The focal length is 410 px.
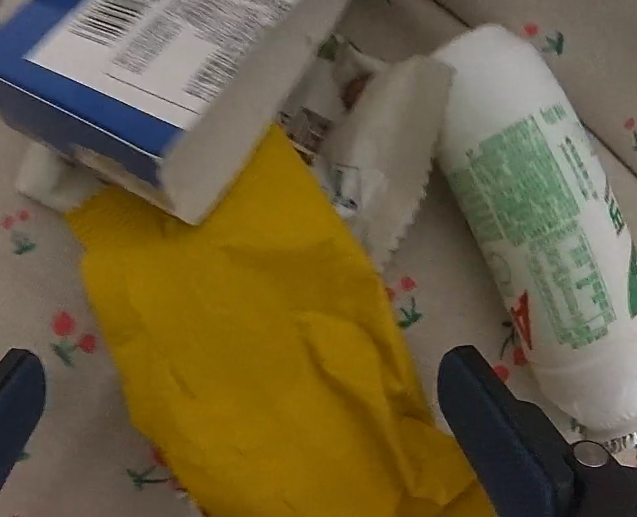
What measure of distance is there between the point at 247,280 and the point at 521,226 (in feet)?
0.223

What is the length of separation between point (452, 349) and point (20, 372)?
0.312ft

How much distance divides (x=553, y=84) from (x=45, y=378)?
145 millimetres

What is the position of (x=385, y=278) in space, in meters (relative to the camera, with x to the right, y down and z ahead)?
(0.016, 0.005, 0.107)

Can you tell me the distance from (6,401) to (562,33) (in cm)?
14.9

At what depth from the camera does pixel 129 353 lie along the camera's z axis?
3.41 inches

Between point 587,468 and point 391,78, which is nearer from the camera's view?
point 587,468

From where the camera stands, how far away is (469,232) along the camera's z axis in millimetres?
112

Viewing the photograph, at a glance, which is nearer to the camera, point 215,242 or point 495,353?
point 215,242

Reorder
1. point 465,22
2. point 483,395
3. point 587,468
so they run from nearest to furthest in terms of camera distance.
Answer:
point 587,468
point 483,395
point 465,22

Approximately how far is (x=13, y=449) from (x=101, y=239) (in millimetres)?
48

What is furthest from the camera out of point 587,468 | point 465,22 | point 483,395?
point 465,22

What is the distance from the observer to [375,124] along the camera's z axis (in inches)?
4.02

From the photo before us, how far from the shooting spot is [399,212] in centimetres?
10.5

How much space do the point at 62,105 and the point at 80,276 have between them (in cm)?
4.8

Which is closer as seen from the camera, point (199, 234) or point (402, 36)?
point (199, 234)

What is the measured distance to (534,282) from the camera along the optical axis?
110mm

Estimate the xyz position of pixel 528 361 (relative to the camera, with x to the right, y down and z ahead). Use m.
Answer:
(0.058, 0.029, 0.114)

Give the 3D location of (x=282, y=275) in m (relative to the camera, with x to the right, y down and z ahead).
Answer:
(-0.007, 0.003, 0.091)

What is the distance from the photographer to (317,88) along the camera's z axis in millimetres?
106

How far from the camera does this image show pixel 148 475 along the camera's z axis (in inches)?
3.63

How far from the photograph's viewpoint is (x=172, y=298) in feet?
0.286

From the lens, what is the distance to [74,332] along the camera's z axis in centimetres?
9.2
